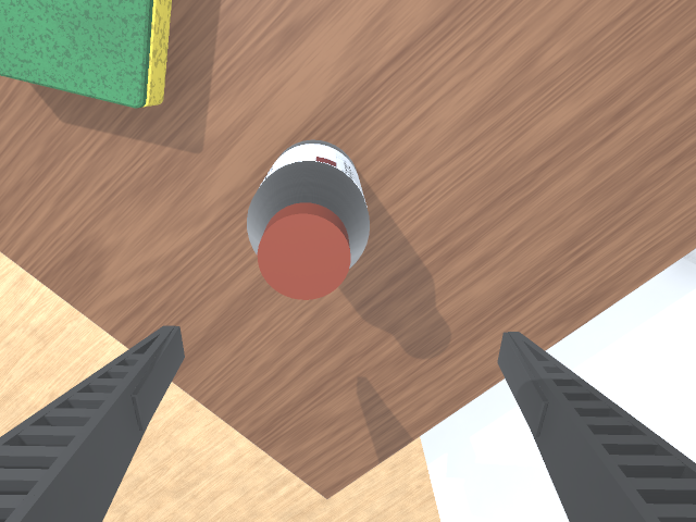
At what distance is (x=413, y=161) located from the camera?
0.236 m

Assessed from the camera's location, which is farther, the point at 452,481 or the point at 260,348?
the point at 452,481

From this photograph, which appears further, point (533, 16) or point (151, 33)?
point (533, 16)

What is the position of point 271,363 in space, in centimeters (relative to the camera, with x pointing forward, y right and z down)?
(28.2, -4.9, 6.5)

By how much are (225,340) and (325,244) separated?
0.160m

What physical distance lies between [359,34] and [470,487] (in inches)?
18.26

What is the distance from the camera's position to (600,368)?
475 mm

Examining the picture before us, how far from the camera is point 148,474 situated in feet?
5.108

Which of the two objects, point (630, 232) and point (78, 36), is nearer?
point (78, 36)

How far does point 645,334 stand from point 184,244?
0.468 m

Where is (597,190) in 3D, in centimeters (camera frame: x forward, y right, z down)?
(24.6, 13.9, -3.9)

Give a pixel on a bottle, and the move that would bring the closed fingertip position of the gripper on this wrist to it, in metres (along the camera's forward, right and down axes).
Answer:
[309, 221], offset (-0.006, -0.010, -0.040)

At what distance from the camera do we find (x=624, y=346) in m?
0.474

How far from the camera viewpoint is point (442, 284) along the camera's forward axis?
0.265 m

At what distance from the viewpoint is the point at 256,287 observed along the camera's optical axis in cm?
26.1

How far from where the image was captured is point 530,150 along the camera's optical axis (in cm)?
23.6

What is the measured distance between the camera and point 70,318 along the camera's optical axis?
1.310 meters

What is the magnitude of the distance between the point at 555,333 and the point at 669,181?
10.8 centimetres
